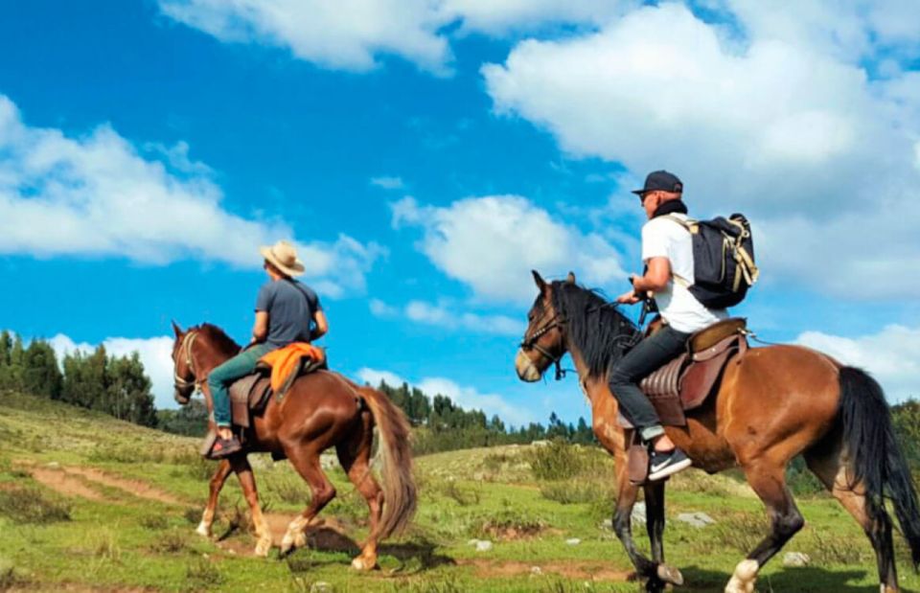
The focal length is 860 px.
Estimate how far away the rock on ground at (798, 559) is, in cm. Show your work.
Edge pixels: (782, 558), (810, 559)
Real span: about 33.1 cm
Apparent span = sqrt((810 - 782)^2 + (559 - 558)^2) = 28 px
Distance = focal length * real span / apparent span = 860 * 33.1 / 28 = 1016.6 cm
